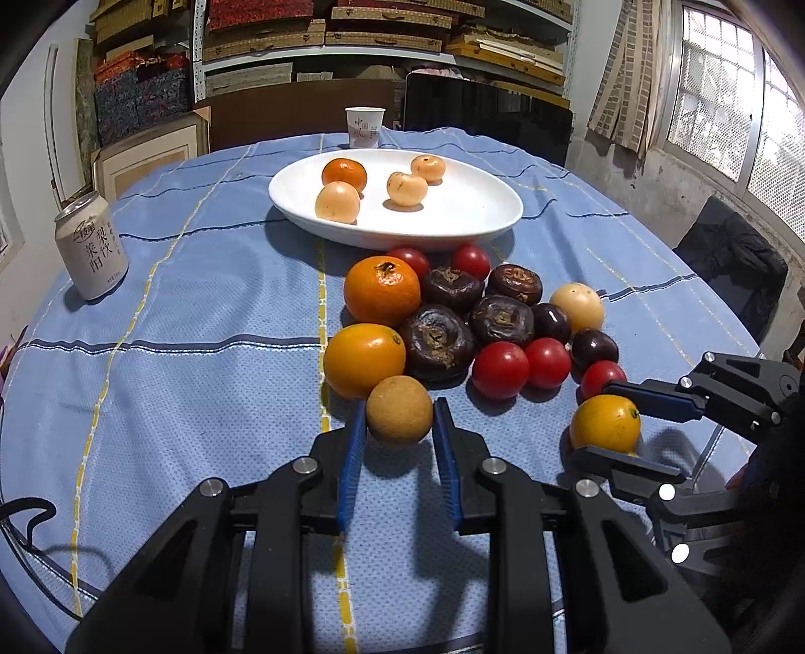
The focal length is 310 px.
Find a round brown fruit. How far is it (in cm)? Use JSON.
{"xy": [398, 405], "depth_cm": 11.3}
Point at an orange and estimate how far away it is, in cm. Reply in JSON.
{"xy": [381, 287], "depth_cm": 16.5}
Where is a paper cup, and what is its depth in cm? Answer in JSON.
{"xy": [365, 121], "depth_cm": 45.1}
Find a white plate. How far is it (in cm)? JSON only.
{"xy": [471, 208], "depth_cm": 31.7}
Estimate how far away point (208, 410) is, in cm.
13.5
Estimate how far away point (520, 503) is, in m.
0.062
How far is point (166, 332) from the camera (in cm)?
16.7
